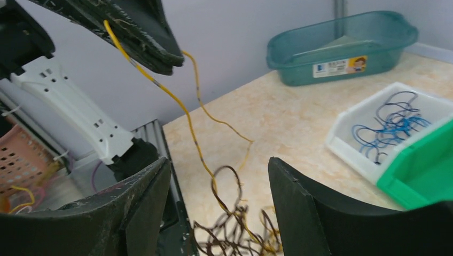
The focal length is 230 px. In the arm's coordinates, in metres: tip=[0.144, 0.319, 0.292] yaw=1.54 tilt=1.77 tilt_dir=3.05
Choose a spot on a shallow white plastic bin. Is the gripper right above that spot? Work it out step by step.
Shallow white plastic bin: at (435, 106)
Spot straight below the gripper: (220, 161)
Offset right in the image ≈ 0.318 m
Offset up in the image ≈ 0.223 m
Image right, in the arm's axes = (cos(yaw), sin(yaw)) = (cos(1.54), sin(1.54)) = (0.031, 1.000)
Image up, in the arm's axes = (-sin(yaw), cos(yaw)) = (-1.000, 0.031)
Move = offset right · image right + offset up · image up = 0.318 · (0.031, 1.000) + 0.223 · (-1.000, 0.031) = (-0.213, 0.325) m
New position = tip + move = (0.144, 0.319) + (-0.213, 0.325) = (-0.069, 0.644) m
Distance to move = √((-0.213)² + 0.325²) = 0.389 m
Lined up (within 0.02 m)? 0.389 ≥ 0.02, so no
